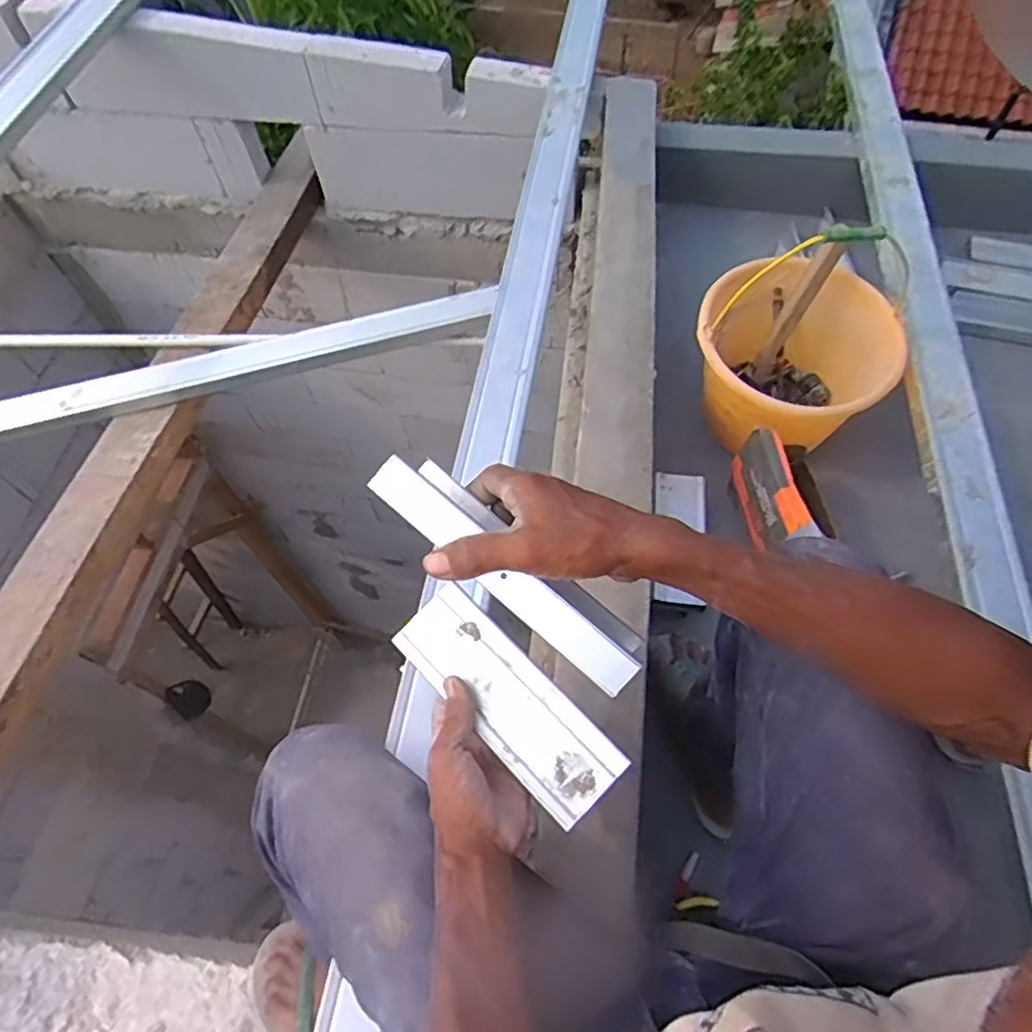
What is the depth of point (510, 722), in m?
0.552
